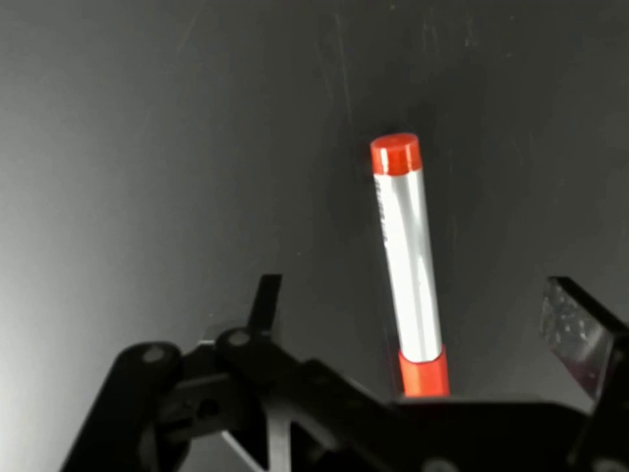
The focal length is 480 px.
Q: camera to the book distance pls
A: Can't see any book
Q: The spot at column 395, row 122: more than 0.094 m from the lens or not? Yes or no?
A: Yes
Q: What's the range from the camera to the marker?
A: About 0.177 m
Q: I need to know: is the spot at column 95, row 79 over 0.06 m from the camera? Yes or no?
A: Yes
